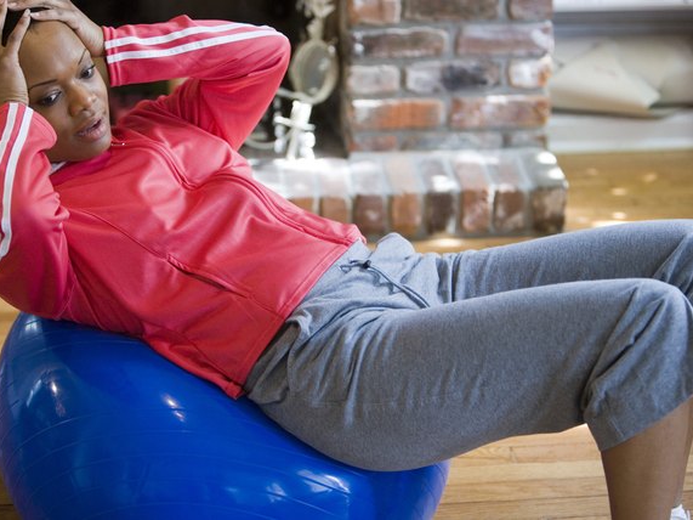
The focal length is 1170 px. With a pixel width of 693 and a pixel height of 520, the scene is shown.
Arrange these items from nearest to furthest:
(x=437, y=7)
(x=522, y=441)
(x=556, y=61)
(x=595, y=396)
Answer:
(x=595, y=396)
(x=522, y=441)
(x=437, y=7)
(x=556, y=61)

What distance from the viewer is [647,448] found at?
54.7 inches

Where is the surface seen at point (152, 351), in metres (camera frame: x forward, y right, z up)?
(1.57, -0.26, -0.12)

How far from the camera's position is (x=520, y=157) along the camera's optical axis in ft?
9.64

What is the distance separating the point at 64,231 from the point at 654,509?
0.83m

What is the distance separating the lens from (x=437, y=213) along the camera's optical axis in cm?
285

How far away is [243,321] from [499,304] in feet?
1.12

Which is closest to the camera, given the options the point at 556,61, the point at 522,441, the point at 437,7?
the point at 522,441

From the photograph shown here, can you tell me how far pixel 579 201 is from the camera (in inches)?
121

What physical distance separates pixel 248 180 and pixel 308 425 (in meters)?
0.37

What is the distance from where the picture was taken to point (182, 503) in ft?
4.75

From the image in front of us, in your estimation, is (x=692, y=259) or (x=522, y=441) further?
(x=522, y=441)

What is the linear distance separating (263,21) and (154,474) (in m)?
1.94

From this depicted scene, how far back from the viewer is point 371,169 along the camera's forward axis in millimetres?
2899

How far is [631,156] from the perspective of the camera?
342cm

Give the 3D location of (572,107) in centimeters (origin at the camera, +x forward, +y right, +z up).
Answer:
(349, 67, 46)

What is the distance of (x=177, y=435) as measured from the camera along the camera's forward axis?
148cm

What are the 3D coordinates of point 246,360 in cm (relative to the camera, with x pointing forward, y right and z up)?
(153, -13, -13)

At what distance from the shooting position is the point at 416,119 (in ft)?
9.52

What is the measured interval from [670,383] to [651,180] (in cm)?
194

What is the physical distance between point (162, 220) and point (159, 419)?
0.27 metres

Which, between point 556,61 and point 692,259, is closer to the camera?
point 692,259

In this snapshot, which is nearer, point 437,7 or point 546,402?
point 546,402
